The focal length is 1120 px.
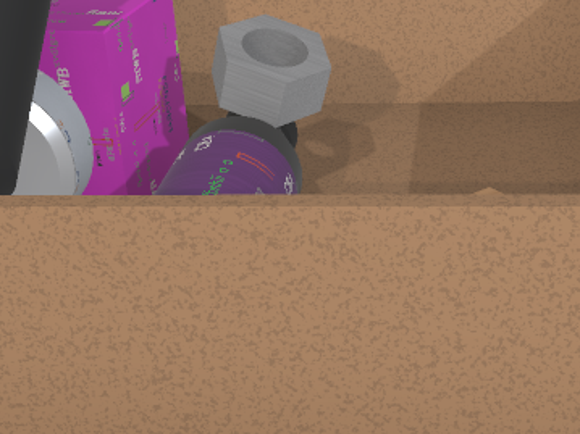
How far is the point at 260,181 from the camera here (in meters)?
0.36

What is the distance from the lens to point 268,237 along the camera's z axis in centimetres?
27.5

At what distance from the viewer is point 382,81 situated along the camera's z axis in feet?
1.71

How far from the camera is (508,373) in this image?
11.11 inches

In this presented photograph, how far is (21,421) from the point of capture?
313 millimetres

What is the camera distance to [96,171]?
42.4 cm

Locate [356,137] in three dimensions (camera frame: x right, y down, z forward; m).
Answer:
(0.029, -0.035, 0.490)

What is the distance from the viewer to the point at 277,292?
28.2 centimetres

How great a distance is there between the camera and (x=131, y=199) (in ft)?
0.92
